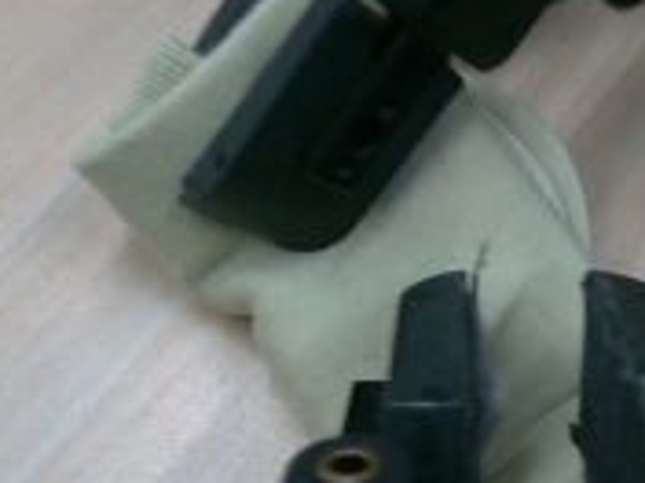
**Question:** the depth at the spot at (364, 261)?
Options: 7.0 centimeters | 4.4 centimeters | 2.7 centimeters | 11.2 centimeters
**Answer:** 11.2 centimeters

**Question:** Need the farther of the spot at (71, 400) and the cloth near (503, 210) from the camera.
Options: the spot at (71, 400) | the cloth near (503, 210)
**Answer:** the spot at (71, 400)

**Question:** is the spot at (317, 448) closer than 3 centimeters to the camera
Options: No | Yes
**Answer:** No

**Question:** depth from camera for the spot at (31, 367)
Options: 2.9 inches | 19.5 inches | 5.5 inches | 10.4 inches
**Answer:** 5.5 inches

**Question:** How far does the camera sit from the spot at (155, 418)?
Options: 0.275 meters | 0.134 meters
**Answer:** 0.134 meters

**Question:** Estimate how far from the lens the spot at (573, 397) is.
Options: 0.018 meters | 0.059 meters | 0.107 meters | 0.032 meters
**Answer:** 0.107 meters

